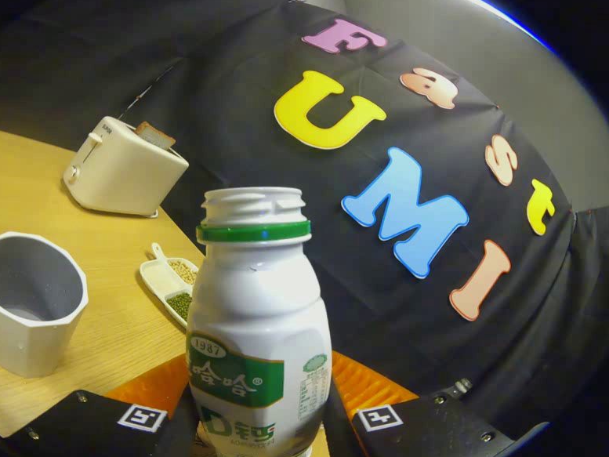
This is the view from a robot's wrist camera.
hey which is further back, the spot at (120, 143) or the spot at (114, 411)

The spot at (120, 143)

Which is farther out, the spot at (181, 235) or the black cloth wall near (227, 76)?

The black cloth wall near (227, 76)

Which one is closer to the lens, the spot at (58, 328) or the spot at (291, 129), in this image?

The spot at (58, 328)

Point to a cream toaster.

(123, 167)

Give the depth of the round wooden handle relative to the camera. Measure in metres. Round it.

I can't find the round wooden handle in this picture.

